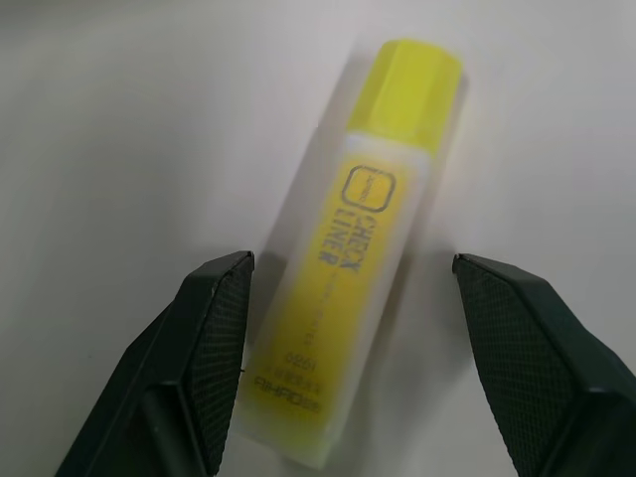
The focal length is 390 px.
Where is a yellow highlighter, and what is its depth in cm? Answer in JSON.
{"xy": [303, 372], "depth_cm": 8.2}
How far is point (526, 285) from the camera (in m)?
0.07
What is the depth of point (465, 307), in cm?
9.1
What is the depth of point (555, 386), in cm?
6.1
